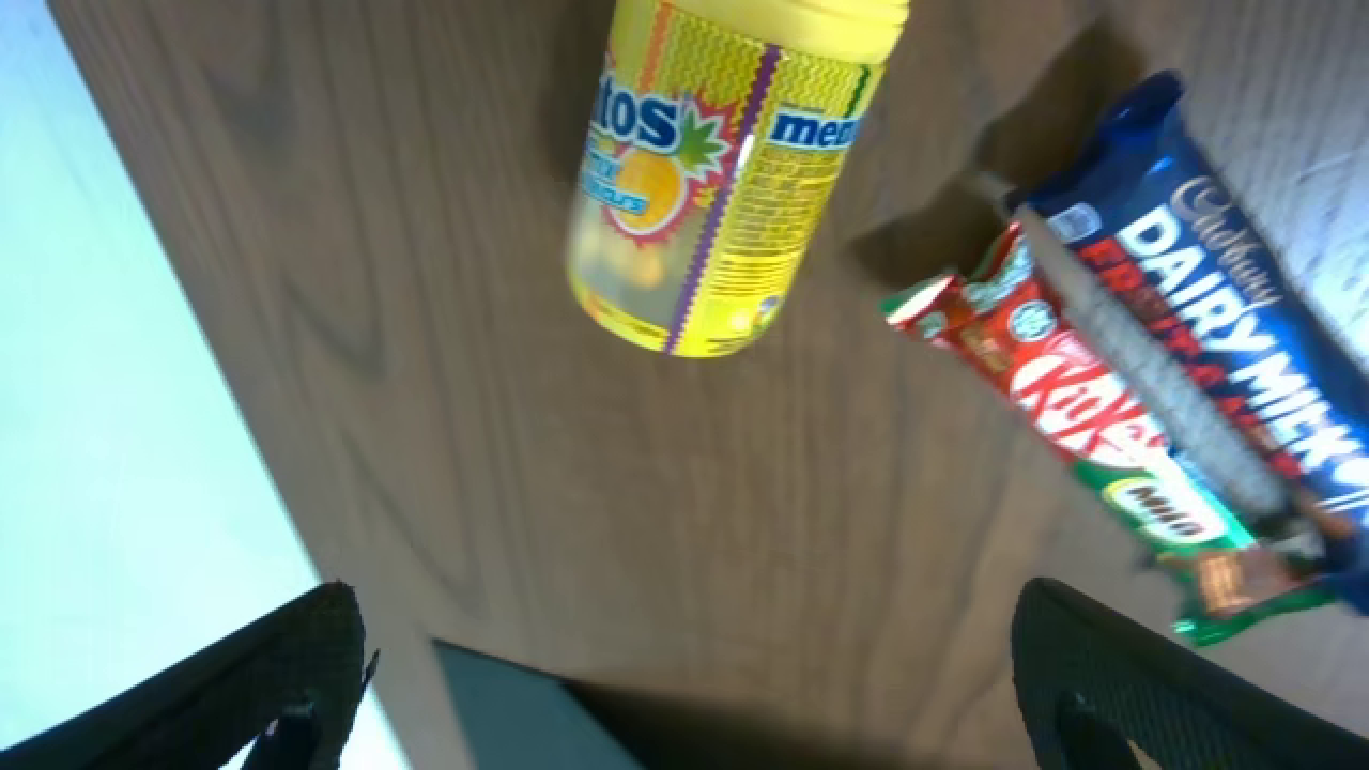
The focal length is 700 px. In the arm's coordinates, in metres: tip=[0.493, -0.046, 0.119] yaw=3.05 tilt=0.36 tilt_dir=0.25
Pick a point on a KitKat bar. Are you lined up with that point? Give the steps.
KitKat bar: at (991, 319)
Spot straight below the gripper: (830, 284)
Error right in the image ≈ 0.042 m
Error up in the image ≈ 0.004 m
Image right, in the arm's axes = (cos(yaw), sin(yaw)) = (cos(3.05), sin(3.05)) = (-0.996, 0.091)
Image up, in the arm's axes = (-sin(yaw), cos(yaw)) = (-0.091, -0.996)
Move = error right × image right + error up × image up = 0.042 × (-0.996, 0.091) + 0.004 × (-0.091, -0.996) = (-0.042, 0.000) m
New position = tip + move = (0.493, -0.046) + (-0.042, 0.000) = (0.451, -0.046) m
Distance to move = √((-0.042)² + 0.000²) = 0.042 m
Lined up (within 0.02 m)? 0.042 ≥ 0.02, so no
